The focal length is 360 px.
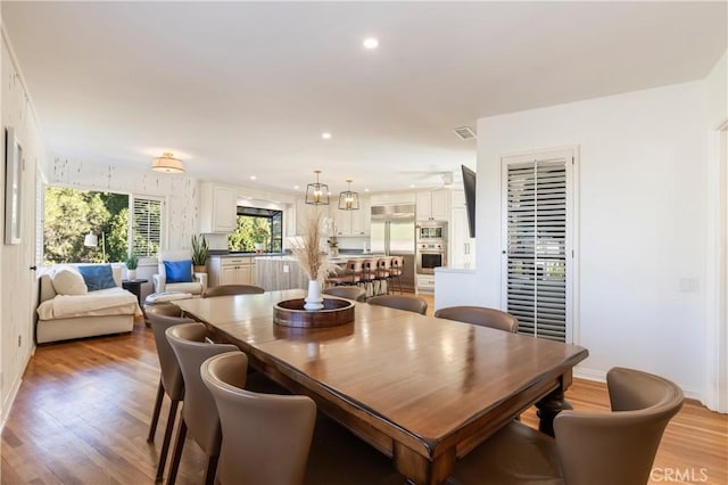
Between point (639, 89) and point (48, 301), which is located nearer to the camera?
point (639, 89)

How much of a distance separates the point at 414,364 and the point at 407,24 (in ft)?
6.13

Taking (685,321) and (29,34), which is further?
(685,321)

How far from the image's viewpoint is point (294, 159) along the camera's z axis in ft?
17.9

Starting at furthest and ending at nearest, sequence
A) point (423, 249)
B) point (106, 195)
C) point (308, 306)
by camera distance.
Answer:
point (423, 249) → point (106, 195) → point (308, 306)

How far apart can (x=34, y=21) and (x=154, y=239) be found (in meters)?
5.08

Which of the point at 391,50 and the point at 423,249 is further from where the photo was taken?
the point at 423,249

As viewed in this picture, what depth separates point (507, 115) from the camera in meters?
3.61

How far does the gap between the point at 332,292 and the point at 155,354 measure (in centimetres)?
217

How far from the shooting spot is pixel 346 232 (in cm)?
966

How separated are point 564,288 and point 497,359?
2.37 meters

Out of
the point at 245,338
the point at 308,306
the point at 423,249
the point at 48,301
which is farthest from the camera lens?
the point at 423,249

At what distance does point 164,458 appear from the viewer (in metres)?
1.87

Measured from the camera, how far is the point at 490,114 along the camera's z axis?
3604 millimetres

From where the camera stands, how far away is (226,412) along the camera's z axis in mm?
1100

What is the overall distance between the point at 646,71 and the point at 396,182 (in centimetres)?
499

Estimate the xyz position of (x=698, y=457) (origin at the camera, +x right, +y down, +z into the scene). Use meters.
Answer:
(1.92, 1.23, 2.07)

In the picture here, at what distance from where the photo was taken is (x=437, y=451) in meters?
0.84

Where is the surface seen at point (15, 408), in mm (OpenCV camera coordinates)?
(-2513, 1193, 2605)

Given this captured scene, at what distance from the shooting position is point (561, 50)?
238 centimetres

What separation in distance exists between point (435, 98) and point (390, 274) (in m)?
4.63

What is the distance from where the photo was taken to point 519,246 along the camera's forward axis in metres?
3.57

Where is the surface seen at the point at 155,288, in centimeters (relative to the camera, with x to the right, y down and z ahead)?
(-350, 77, 607)
